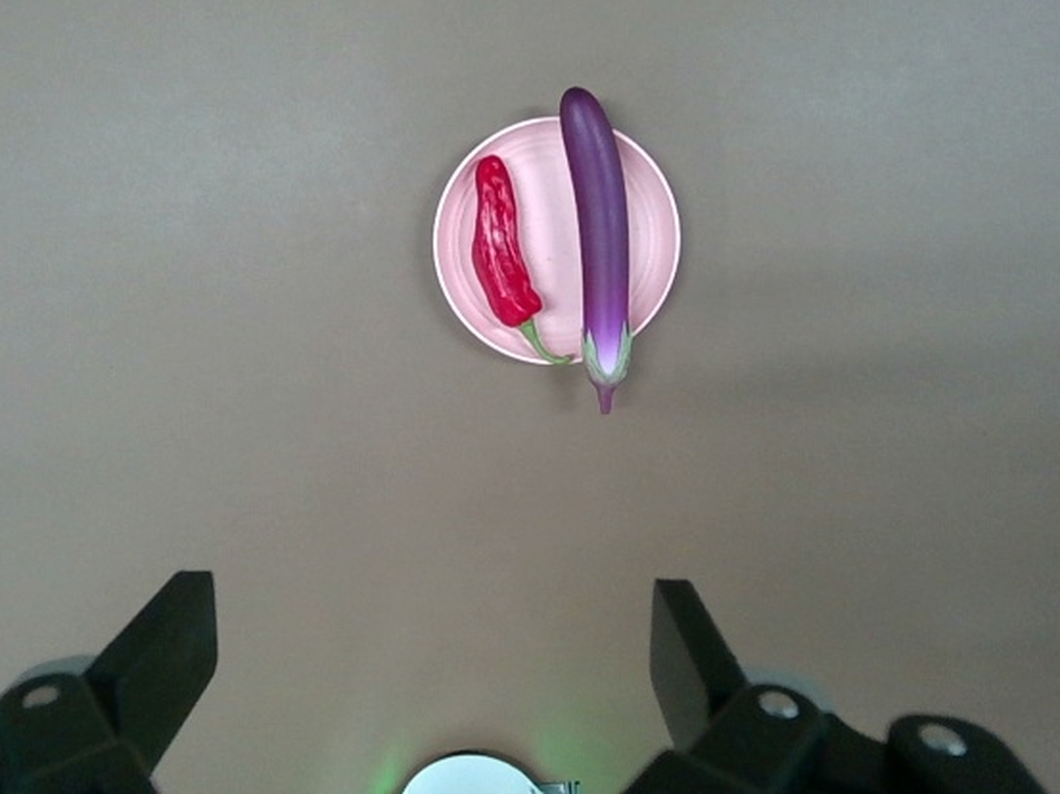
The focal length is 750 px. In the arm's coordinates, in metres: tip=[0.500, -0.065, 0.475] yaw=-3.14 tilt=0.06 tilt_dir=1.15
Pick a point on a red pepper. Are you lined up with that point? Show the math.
Red pepper: pixel (516, 303)
Going straight down, the gripper lands at: (483, 337)
Offset right in the picture: about 0.028 m
Offset up in the picture: about 0.029 m
Picture right, in the arm's axes = (cos(yaw), sin(yaw)) = (cos(-3.14), sin(-3.14)) = (-1.000, -0.002)
Picture up, in the arm's axes = (-sin(yaw), cos(yaw)) = (0.002, -1.000)
Move = offset right * picture right + offset up * picture up = 0.028 * (-1.000, -0.002) + 0.029 * (0.002, -1.000) = (-0.028, -0.029) m
Target = tip + move = (0.500, -0.065) + (-0.028, -0.029) = (0.472, -0.094) m
Length of the move = sqrt((-0.028)^2 + (-0.029)^2) = 0.040 m
Lined up (within 0.02 m)? 0.040 >= 0.02, so no
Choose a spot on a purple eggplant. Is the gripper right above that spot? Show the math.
Purple eggplant: pixel (593, 152)
Going straight down, the gripper lands at: (483, 337)
Offset right in the picture: about 0.084 m
Offset up in the picture: about 0.143 m
Picture right, in the arm's axes = (cos(yaw), sin(yaw)) = (cos(-3.14), sin(-3.14)) = (-1.000, -0.002)
Picture up, in the arm's axes = (-sin(yaw), cos(yaw)) = (0.002, -1.000)
Move = offset right * picture right + offset up * picture up = 0.084 * (-1.000, -0.002) + 0.143 * (0.002, -1.000) = (-0.084, -0.143) m
Target = tip + move = (0.500, -0.065) + (-0.084, -0.143) = (0.416, -0.208) m
Length of the move = sqrt((-0.084)^2 + (-0.143)^2) = 0.166 m
Lined up (within 0.02 m)? 0.166 >= 0.02, so no
